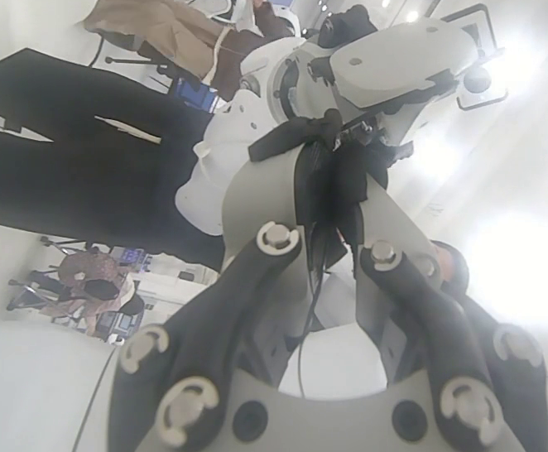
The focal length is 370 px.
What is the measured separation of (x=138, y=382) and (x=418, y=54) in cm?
17.5

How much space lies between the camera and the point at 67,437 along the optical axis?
0.34 metres

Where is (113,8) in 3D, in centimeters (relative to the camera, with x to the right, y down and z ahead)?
(-55.5, -78.3, 130.5)

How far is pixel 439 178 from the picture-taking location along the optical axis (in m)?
4.06

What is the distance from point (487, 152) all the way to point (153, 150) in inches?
143.62

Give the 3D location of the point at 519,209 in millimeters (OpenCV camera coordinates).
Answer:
(2181, -153, 2952)

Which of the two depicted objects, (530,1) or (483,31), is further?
(530,1)

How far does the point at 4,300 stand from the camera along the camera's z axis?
331.2 centimetres

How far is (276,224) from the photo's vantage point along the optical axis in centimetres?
10.3

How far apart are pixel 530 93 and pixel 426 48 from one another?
391.4 centimetres

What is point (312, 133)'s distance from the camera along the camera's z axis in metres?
0.13

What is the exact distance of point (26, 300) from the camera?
3514 mm

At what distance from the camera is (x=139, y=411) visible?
77mm

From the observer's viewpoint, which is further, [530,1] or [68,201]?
[530,1]

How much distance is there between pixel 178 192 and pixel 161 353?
707 millimetres

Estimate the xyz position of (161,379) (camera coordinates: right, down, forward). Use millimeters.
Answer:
(-19, 26, 79)

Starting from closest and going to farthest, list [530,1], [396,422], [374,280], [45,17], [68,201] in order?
[396,422], [374,280], [45,17], [68,201], [530,1]

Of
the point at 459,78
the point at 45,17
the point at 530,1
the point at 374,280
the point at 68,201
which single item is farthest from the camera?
the point at 530,1

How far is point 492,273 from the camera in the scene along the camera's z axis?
3012mm

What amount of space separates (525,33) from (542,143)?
150.1cm

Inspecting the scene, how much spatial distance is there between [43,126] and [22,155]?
12.7 centimetres

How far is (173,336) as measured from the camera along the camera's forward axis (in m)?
0.08

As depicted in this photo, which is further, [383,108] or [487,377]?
[383,108]
